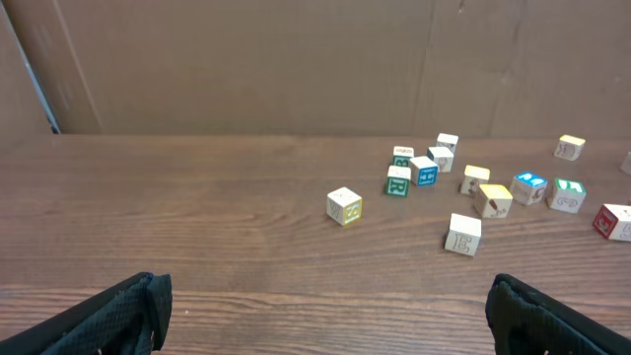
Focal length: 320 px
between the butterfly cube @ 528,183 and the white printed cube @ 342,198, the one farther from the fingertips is the butterfly cube.
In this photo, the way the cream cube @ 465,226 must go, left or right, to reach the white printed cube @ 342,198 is left.
